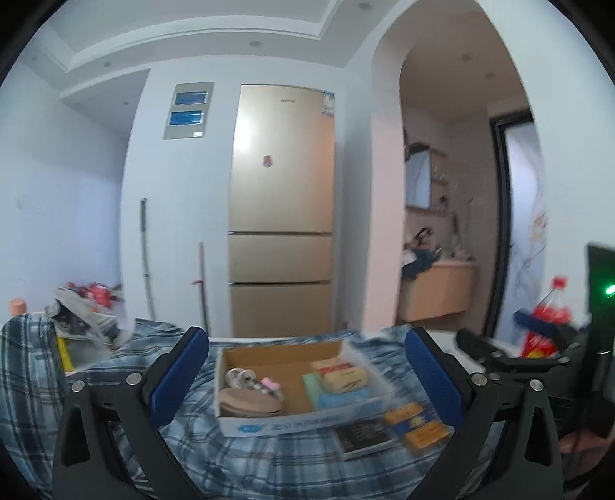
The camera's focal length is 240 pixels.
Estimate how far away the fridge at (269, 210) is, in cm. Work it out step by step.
Actual span ≈ 51.6 cm
Edge pixels: (229, 210), (333, 212)
Span in the image = √((333 − 229)² + (212 − 210)²) = 104 px
Distance = focal length × actual span ÷ span in the image = 240 × 51.6 ÷ 104 = 119.1 cm
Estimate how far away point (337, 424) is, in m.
0.261
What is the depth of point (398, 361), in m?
0.410
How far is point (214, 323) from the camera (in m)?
1.616
